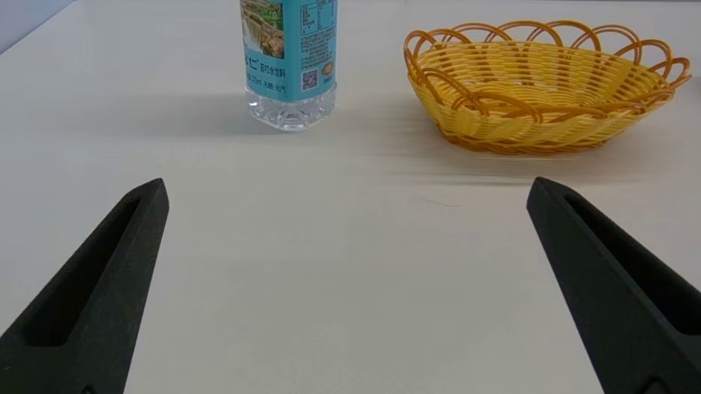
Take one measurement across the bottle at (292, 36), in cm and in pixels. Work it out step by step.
Physical size ≈ 6.1 cm
Endpoints: (243, 36), (336, 36)
Size in the image = 336 − 243 = 93 px
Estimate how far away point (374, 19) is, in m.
0.539
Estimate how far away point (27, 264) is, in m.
0.243
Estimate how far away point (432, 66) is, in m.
0.347
